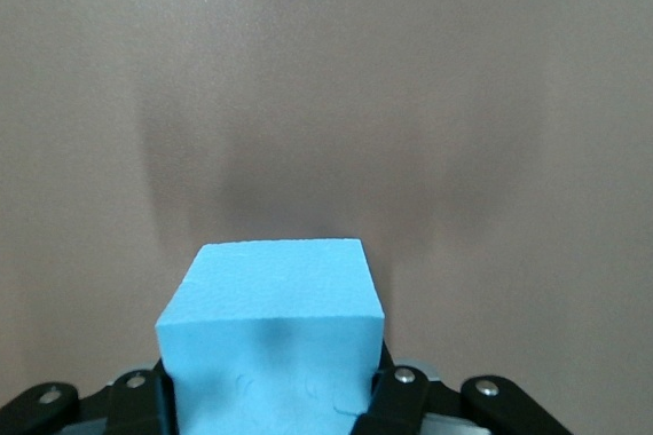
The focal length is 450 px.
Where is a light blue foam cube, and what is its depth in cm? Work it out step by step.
Location: (268, 329)
Edges: (159, 342), (380, 342)
Apparent size = 380 - 159 = 221 px
Physical size ≈ 5.7 cm
Distance = focal length × physical size / apparent size = 450 × 5.7 / 221 = 11.6 cm
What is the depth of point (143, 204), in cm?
16.8
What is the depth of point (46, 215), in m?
0.168
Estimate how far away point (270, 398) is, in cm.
11.6
